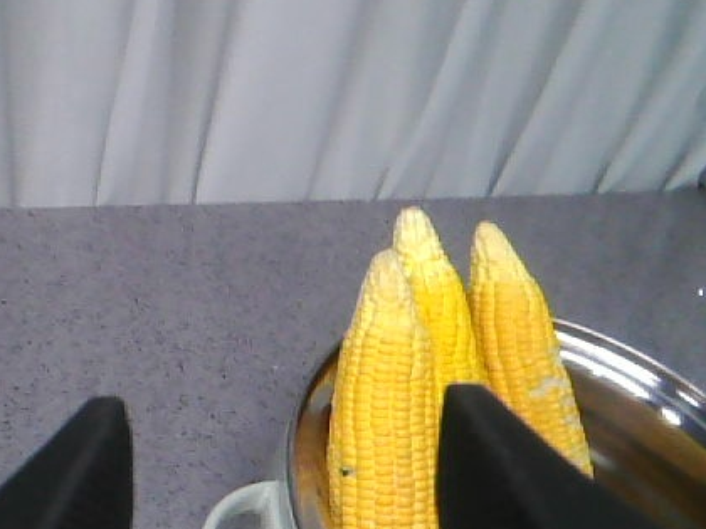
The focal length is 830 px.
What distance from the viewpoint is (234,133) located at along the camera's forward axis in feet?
2.244

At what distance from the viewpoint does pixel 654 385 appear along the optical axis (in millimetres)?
445

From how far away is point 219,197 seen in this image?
2.365ft

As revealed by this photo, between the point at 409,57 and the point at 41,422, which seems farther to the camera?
the point at 409,57

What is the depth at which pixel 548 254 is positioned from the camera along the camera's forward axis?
79.2cm

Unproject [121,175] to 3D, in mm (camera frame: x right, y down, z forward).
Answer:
(-189, -72, 666)

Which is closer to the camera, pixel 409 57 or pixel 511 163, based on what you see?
pixel 409 57

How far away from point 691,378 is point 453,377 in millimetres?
371

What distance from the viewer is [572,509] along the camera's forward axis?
3.44 inches

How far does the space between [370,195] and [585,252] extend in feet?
0.683

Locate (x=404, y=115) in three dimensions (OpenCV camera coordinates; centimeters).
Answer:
(4.6, -13.5, 75.3)

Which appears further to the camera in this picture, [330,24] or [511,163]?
[511,163]

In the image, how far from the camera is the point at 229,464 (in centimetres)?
50.3

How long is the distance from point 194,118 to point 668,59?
1.539 feet

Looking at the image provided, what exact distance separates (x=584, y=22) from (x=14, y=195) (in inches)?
19.99

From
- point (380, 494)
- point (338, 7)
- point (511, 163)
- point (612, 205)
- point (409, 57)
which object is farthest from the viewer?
point (612, 205)

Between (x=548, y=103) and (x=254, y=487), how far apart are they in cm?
56.6

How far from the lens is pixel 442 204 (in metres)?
0.823

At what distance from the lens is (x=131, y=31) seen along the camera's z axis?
23.09 inches

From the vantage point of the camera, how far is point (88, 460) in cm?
9.3

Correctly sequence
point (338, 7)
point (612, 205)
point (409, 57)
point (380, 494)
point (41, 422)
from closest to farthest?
1. point (380, 494)
2. point (41, 422)
3. point (338, 7)
4. point (409, 57)
5. point (612, 205)

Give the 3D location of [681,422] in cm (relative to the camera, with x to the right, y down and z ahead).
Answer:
(16.3, 7.9, 43.7)

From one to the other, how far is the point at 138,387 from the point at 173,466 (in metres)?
0.066
